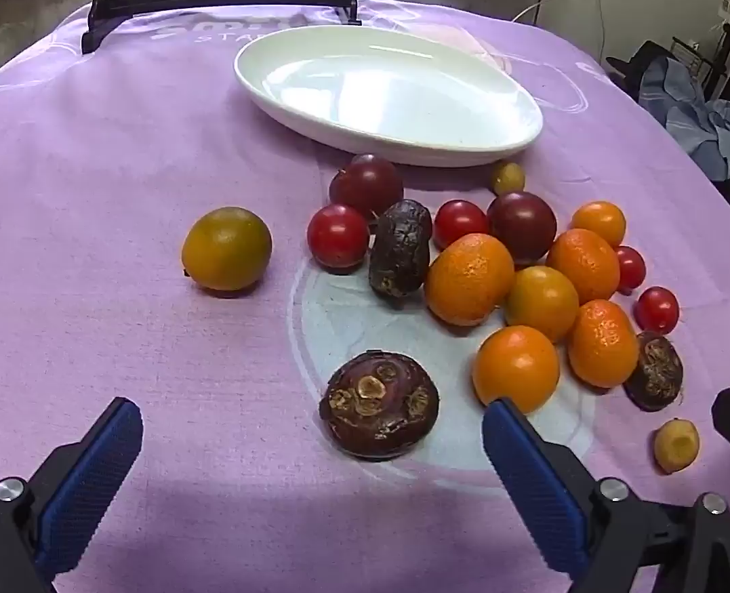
**Which one is closer up, the surface at (285,345) or the surface at (588,189)? Reply in plain English.**
The surface at (285,345) is closest.

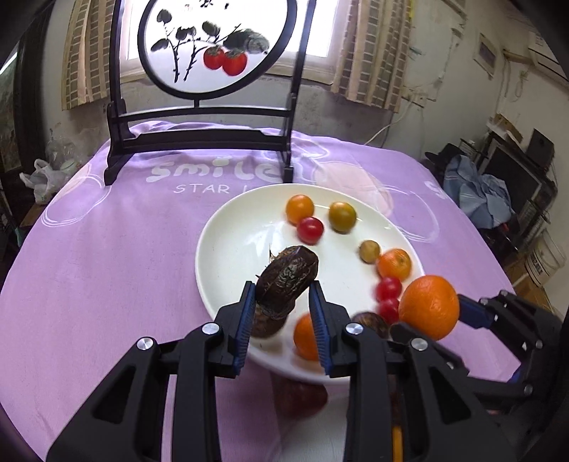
**Which one is closer up, the surface at (409,70) or the white plate at (227,256)? Reply in plain English.**
The white plate at (227,256) is closest.

